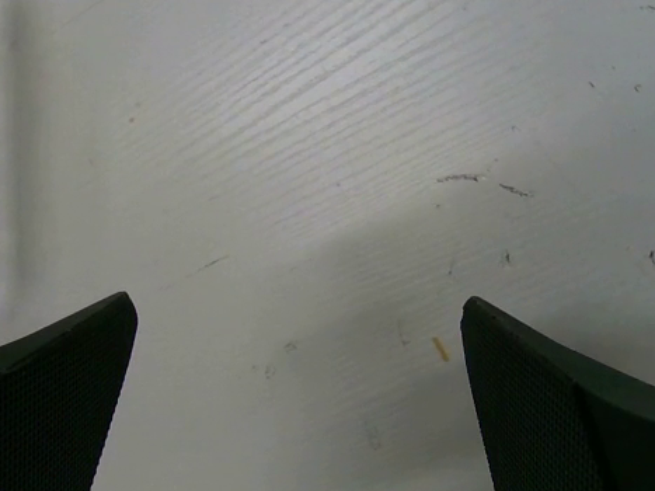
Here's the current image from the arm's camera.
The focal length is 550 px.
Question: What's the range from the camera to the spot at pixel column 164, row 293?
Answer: The estimated depth of the spot at pixel column 164, row 293 from the camera is 258 mm.

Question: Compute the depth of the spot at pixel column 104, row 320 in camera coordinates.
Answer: Relative to the camera, the spot at pixel column 104, row 320 sits at a depth of 131 mm.

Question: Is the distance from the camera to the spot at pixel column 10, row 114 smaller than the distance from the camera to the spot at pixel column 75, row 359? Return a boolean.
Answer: false

